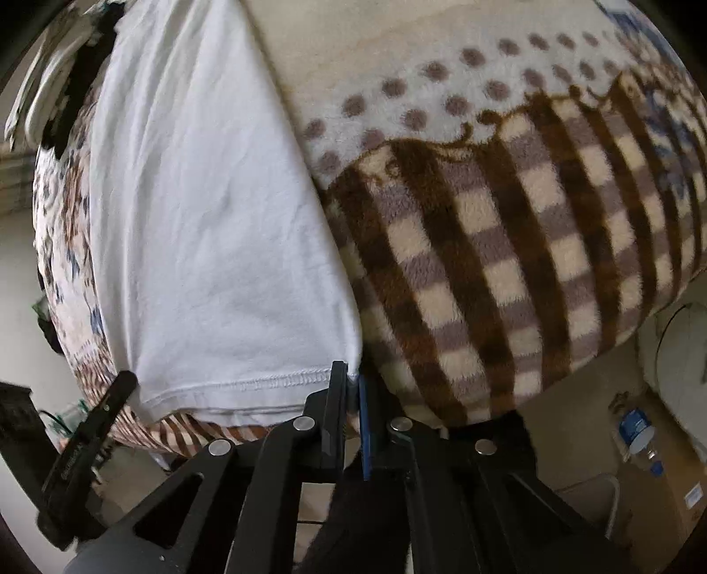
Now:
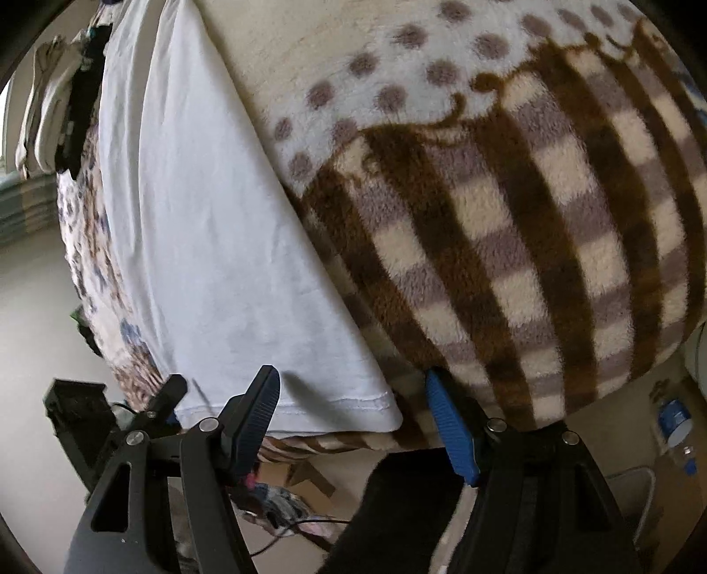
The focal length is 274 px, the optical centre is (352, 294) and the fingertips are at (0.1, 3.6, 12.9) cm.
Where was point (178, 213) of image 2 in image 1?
[190, 188]
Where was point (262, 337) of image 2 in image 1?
[260, 310]
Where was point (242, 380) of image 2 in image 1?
[226, 357]
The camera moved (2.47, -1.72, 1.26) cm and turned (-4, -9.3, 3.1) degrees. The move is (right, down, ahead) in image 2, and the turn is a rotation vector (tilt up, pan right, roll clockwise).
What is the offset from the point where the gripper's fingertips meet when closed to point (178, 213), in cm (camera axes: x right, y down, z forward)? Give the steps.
Same point in image 1: (190, 188)
Lens distortion: noticeable, but triangulation still works here
Corrected for the turn = (190, 188) rotated by (4, 9.3, -3.1) degrees = (236, 182)
Parallax in x = 236 - 178 = 58 px
Pixels from centre = 236 - 352 = -116 px
Depth = (focal length * move right - pixels from centre * move ahead) / parallax = (274 * 2.47 - (-116) * 1.26) / 58 = (676.78 - (-146.16)) / 58 = 822.94 / 58 = 14.2 cm
Right of the camera ~ -11.1 cm
Down from the camera ~ -5.2 cm
From the fingertips = (right, down, depth) - fingertips = (-11.1, -5.2, 14.2) - (0.1, 3.6, 12.9) = (-11.2, -8.8, 1.3) cm
Is that point where the fingertips would close? no
